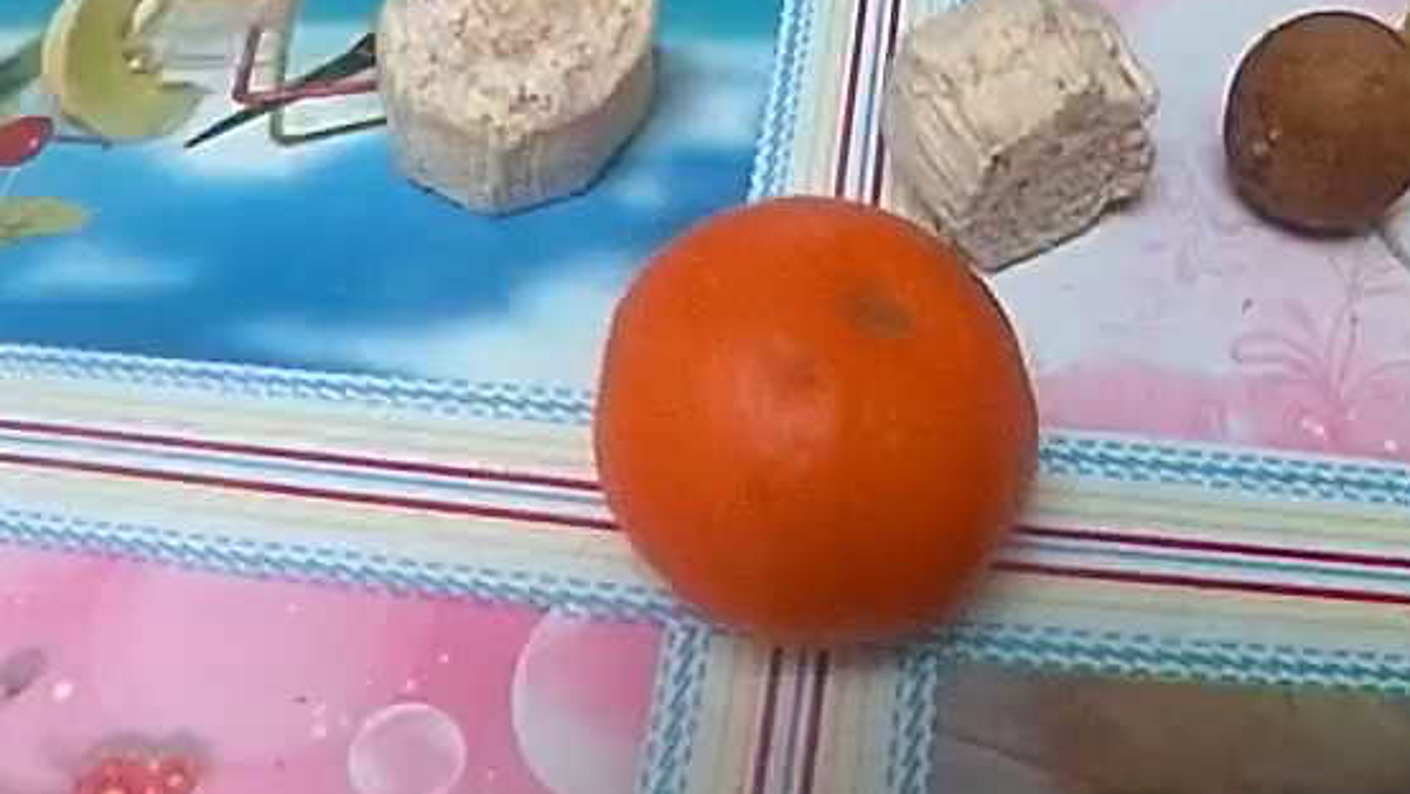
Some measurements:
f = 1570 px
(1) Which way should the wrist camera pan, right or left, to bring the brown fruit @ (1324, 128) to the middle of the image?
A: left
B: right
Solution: B
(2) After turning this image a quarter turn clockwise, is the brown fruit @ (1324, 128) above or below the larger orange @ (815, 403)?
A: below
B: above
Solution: A
